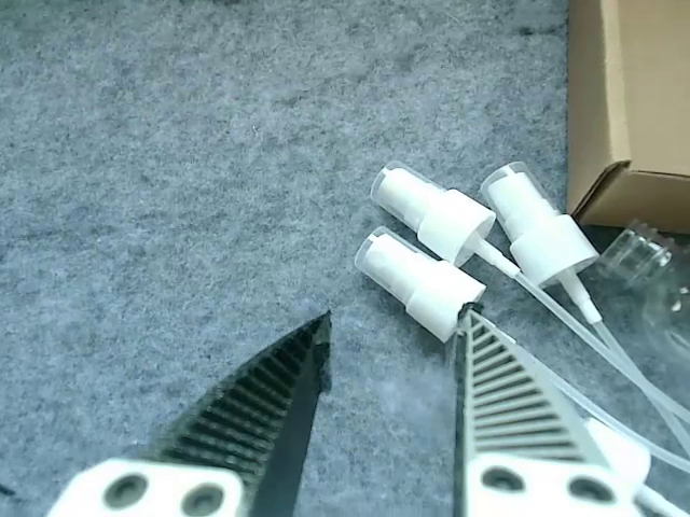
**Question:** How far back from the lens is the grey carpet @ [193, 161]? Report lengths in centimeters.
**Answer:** Roughly 20.5 cm from the viewpoint.

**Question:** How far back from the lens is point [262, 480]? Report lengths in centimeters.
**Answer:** Roughly 8.2 cm from the viewpoint.

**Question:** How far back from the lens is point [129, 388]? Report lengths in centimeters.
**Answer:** Roughly 17.8 cm from the viewpoint.

